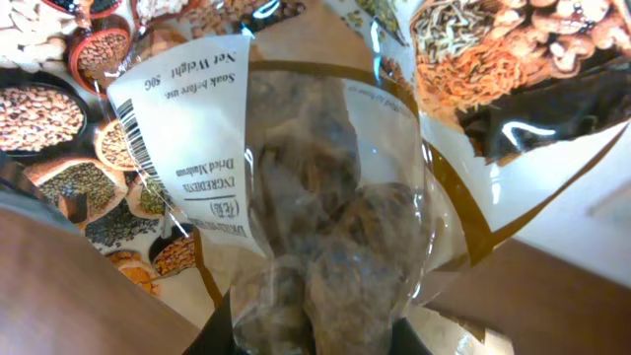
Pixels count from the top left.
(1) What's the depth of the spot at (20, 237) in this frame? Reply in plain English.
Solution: The range from the camera to the spot at (20, 237) is 562 millimetres.
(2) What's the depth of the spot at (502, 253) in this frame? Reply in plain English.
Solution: The range from the camera to the spot at (502, 253) is 568 millimetres.
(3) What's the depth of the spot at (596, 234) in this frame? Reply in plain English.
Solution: The range from the camera to the spot at (596, 234) is 514 millimetres.
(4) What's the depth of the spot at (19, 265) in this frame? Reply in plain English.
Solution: The range from the camera to the spot at (19, 265) is 535 millimetres.
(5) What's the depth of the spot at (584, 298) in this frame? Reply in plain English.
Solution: The range from the camera to the spot at (584, 298) is 526 millimetres.
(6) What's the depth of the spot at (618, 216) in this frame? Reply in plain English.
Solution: The range from the camera to the spot at (618, 216) is 470 millimetres.
